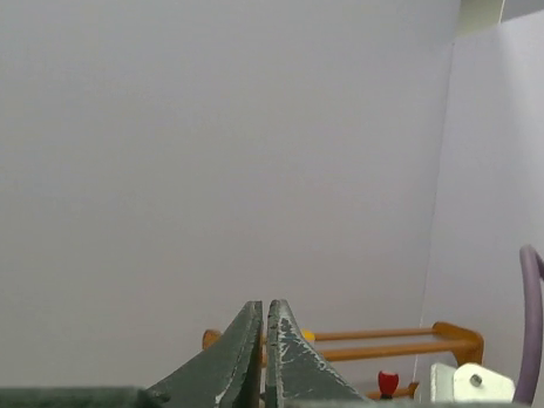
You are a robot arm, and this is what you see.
Prompt: Is it more than 40 cm from the camera to the point at (457,1)? Yes or no?
Response: Yes.

Prompt: Work out how far the point at (511,229) is from the camera's viewpoint. (Unit: centimetres)
Response: ~82.7 cm.

Prompt: Can you measure the point at (457,1) to the point at (511,229) in centimetres?
Response: ~54.0 cm.

Prompt: Range to the point at (94,362) in centimetres?
Response: ~65.8 cm.

Prompt: Could you estimate how far the point at (147,135) is from the camera in centimetres?
Response: ~69.6 cm.

Prompt: i need the depth for the point at (67,128)
(Unit: centimetres)
Response: ~64.3 cm.

Prompt: The point at (29,39): less than 27 cm from camera? Yes or no?
Response: No.

Prompt: depth of the point at (142,190)
(Unit: centimetres)
Response: ~69.3 cm.

